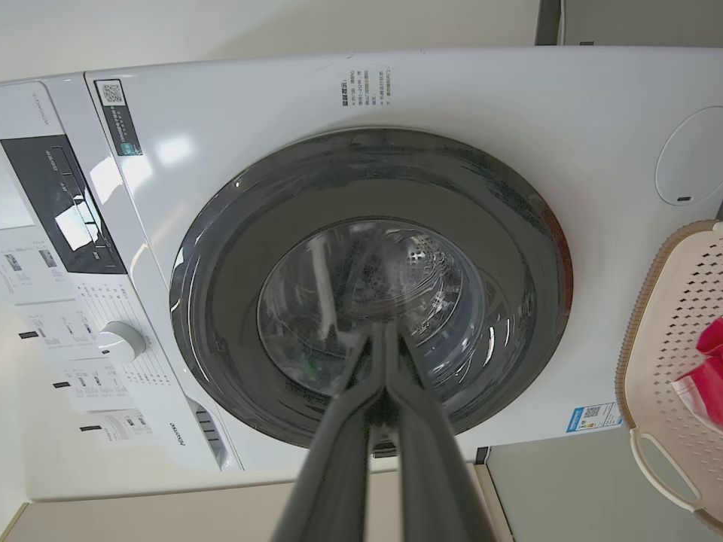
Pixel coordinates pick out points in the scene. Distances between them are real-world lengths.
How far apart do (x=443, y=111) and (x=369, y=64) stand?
0.088 metres

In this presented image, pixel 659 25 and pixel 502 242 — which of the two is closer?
pixel 502 242

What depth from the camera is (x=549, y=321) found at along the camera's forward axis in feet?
1.599

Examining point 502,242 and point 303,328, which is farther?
point 303,328

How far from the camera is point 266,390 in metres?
0.555

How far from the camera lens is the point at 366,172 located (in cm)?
40.4

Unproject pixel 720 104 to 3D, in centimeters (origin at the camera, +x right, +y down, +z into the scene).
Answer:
(39.7, -18.6, 39.9)

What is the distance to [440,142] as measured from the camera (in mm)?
389

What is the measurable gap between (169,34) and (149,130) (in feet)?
1.254

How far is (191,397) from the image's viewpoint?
1.868 feet

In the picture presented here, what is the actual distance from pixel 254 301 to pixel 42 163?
26.4cm

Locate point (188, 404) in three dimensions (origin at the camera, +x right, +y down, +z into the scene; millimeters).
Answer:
(-266, 206, 576)

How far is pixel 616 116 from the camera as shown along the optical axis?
1.322 ft

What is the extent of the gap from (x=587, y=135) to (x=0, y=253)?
82.6cm

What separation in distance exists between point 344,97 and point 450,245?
0.681 feet

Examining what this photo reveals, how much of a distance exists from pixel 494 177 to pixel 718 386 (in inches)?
15.76

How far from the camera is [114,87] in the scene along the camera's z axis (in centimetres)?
39.4

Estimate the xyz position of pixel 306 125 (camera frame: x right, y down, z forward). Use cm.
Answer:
(-5.9, -15.3, 41.5)

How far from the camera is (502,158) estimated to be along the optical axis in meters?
0.424

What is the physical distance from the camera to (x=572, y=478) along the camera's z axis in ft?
3.002

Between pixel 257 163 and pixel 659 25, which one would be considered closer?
pixel 257 163
